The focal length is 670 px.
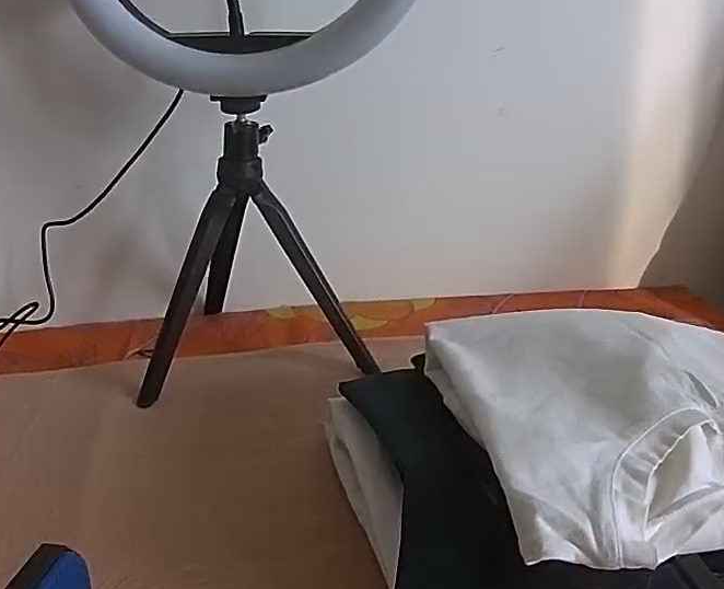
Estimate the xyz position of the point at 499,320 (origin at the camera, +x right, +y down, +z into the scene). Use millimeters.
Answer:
(82, 15, 398)

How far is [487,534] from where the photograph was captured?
273 mm

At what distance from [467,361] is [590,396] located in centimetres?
6.9

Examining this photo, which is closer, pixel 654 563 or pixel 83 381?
pixel 654 563

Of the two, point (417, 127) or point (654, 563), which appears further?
point (417, 127)

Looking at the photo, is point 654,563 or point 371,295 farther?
point 371,295

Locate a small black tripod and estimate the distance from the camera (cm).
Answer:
(238, 169), 46.4 cm

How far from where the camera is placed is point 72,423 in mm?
438

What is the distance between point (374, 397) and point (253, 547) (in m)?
0.11

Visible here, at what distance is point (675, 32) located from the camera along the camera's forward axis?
59.2cm

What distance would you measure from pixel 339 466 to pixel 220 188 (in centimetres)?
21.4

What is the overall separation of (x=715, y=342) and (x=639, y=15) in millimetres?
348

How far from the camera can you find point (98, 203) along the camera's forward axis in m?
0.56

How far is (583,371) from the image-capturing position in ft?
1.12

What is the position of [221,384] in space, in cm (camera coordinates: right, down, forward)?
(-10.4, 6.6, 48.9)

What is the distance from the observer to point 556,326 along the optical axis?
385 mm

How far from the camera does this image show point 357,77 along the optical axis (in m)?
0.56

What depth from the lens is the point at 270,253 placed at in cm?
60.9
